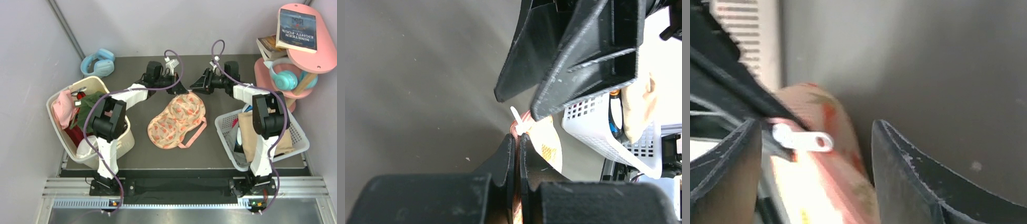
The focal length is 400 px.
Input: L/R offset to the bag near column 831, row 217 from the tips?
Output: Right 0.6 centimetres.
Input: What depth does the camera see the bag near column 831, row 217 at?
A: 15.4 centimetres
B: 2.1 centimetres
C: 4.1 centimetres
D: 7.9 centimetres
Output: A
